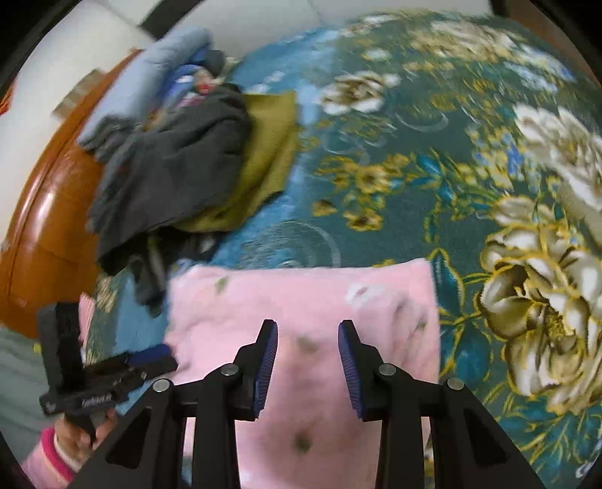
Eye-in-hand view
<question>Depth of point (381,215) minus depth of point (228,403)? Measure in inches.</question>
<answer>6.7</answer>
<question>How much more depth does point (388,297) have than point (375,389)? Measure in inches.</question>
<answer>3.0</answer>
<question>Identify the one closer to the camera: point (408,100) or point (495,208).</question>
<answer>point (495,208)</answer>
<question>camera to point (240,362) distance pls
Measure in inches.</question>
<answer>3.4</answer>
